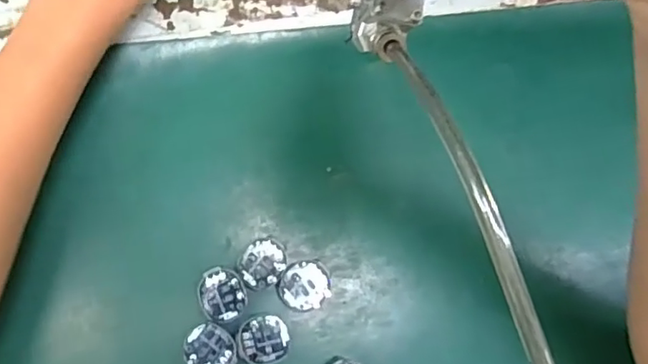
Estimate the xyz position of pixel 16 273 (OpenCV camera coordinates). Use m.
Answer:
(-0.169, 0.050, 0.293)

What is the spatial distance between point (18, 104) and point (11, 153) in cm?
2.4

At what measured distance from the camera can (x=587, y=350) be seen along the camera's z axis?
343mm

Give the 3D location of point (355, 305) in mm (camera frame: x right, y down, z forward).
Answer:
(15, 66, 322)

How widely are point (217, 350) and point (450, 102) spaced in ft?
0.66

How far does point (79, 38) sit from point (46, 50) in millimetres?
17

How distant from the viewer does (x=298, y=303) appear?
0.31 metres

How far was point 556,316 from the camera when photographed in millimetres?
349

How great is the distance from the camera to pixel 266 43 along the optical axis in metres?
0.34

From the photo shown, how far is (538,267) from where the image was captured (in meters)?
0.35

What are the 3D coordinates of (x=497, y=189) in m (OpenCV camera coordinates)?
(0.101, 0.003, 0.356)

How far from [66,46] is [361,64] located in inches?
7.13

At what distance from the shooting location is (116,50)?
0.32 meters

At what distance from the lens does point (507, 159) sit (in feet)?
1.15

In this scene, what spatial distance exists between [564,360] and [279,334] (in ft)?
0.54

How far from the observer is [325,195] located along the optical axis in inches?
13.11

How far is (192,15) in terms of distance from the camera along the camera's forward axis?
1.107ft
